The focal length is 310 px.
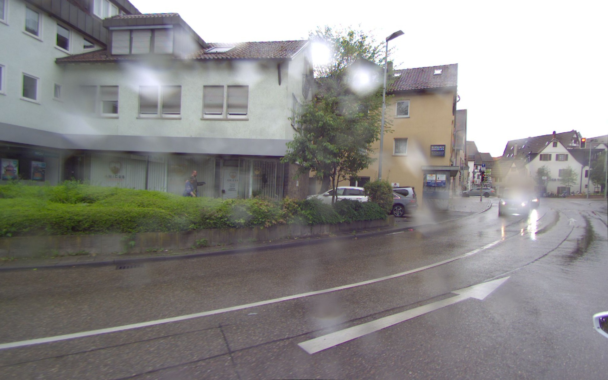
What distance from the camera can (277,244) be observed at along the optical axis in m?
8.89

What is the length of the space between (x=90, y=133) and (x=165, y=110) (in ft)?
11.4

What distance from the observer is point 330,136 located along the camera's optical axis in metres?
11.1

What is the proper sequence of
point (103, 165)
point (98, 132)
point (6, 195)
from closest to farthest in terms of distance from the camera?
point (6, 195), point (98, 132), point (103, 165)

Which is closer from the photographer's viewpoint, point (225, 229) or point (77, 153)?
point (225, 229)

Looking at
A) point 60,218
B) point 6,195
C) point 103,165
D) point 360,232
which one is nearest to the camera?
point 60,218

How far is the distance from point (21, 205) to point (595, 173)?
212ft

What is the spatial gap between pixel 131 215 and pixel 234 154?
26.0ft

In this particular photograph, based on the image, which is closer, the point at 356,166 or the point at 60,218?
the point at 60,218

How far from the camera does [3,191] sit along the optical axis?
8.21 metres

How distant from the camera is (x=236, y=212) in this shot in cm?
864

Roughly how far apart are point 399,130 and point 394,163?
8.13 feet

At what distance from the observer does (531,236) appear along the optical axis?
10.9 meters

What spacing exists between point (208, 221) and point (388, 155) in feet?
62.0

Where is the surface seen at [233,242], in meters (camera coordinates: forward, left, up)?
(8.50, 1.99, -1.32)

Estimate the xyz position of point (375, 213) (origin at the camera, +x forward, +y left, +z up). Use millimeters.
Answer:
(12238, -2693, -813)

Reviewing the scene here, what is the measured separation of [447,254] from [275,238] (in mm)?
4612

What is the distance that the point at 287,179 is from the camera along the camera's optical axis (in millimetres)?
15497

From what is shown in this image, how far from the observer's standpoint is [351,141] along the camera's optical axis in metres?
11.5

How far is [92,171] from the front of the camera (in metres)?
15.4

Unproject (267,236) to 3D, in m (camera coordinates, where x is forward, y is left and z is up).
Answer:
(9.00, 1.11, -1.22)

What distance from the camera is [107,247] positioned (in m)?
7.11

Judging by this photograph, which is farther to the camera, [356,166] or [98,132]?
[98,132]
